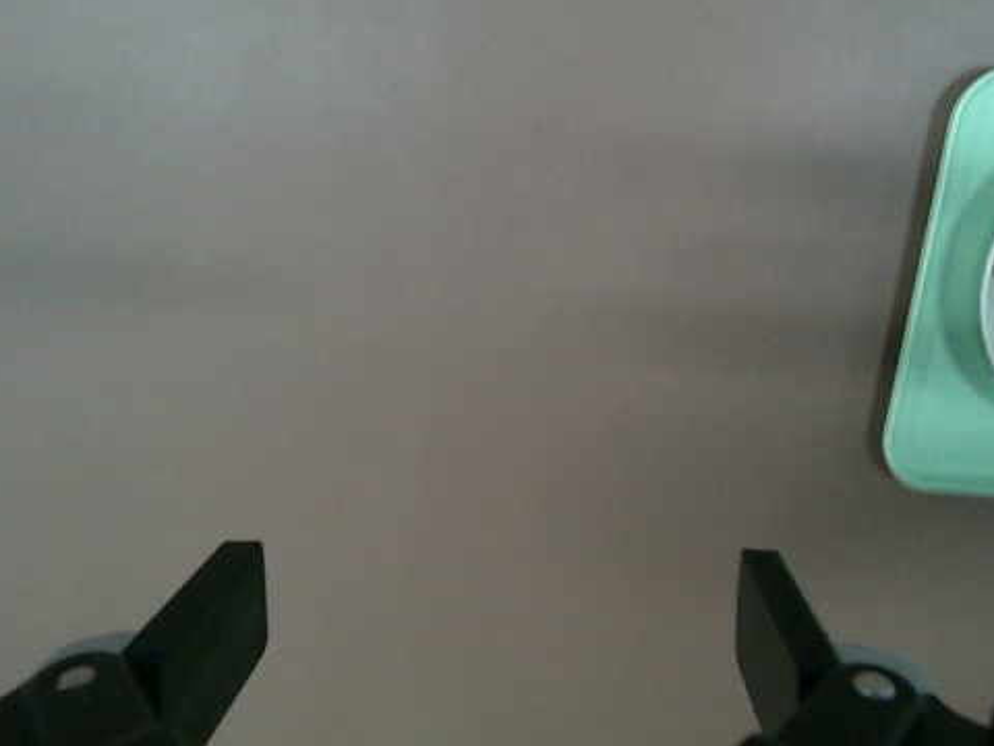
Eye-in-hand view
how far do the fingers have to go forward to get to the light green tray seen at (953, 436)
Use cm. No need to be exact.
35 centimeters
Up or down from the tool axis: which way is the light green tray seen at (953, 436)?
down
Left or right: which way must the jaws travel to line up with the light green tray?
right
